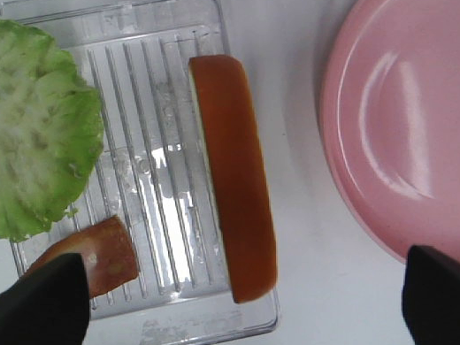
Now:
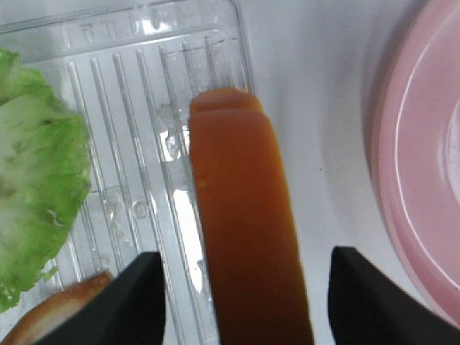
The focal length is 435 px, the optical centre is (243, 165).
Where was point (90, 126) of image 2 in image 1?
[104, 99]
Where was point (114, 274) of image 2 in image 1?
[121, 218]
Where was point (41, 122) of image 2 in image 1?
[68, 92]
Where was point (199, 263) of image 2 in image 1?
[189, 208]
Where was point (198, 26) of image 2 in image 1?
[189, 22]
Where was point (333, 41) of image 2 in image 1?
[292, 35]
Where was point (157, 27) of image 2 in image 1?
[157, 22]
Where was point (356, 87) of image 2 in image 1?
[310, 70]
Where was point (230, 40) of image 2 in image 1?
[213, 33]
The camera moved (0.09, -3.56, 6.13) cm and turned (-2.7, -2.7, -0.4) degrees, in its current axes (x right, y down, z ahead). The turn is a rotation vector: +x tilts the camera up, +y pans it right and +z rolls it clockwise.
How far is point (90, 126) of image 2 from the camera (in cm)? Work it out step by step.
Same point in image 1: (104, 99)
Lens distortion: small
Without the rotation = (104, 99) rotated by (2.7, 2.7, 0.4) degrees = (126, 78)
Shift in y = 78 - 126 = -48 px
Pixels from centre = 78 - 165 = -87 px
Depth = (focal length * move down - pixels from centre * move ahead) / shift = (435 * (-3.56) - (-87) * 6.13) / (-48) = (-1548.6 - (-533.31)) / (-48) = -1015.29 / (-48) = 21.2 cm
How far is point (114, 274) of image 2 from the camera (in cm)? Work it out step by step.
Same point in image 1: (121, 218)
Lens distortion: small
Without the rotation = (121, 218) rotated by (2.7, 2.7, 0.4) degrees = (143, 196)
Shift in y = 196 - 274 = -78 px
Pixels from centre = 196 - 165 = 31 px
Depth = (focal length * move down - pixels from centre * move ahead) / shift = (435 * (-3.56) - 31 * 6.13) / (-78) = (-1548.6 - 190.03) / (-78) = -1738.63 / (-78) = 22.3 cm
